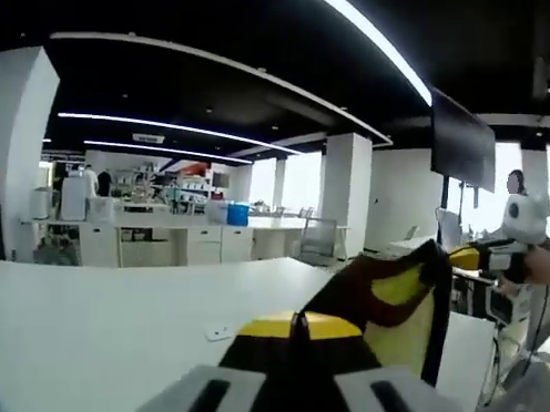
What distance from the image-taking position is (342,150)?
184.95 inches

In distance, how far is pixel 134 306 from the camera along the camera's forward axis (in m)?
0.588

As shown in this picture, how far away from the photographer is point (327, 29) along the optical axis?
74.48 inches

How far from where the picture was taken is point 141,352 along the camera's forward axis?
15.28 inches

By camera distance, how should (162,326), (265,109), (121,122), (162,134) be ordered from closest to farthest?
(162,326), (265,109), (121,122), (162,134)

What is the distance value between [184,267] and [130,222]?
1.637 meters

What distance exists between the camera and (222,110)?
4.247m

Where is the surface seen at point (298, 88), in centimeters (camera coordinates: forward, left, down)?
(311.8, -31.8, -173.4)

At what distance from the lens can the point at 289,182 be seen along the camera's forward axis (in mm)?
6471

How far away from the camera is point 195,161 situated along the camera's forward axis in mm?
6369

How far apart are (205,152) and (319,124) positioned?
338.2cm

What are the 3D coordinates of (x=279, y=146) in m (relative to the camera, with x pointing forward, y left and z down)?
(6.051, -0.117, -1.564)

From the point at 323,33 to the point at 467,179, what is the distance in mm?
2155

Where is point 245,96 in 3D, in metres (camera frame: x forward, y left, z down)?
(3.663, 0.528, -1.851)

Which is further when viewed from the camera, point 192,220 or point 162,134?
point 162,134

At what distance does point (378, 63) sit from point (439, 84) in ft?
3.186

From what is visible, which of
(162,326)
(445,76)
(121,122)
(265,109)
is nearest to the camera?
(162,326)

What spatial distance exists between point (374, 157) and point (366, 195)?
123.0cm

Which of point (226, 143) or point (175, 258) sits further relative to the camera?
point (226, 143)

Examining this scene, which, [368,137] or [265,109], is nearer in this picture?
[265,109]

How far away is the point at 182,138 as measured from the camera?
618.9 cm

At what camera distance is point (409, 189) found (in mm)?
4626

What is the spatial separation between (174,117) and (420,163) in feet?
18.255
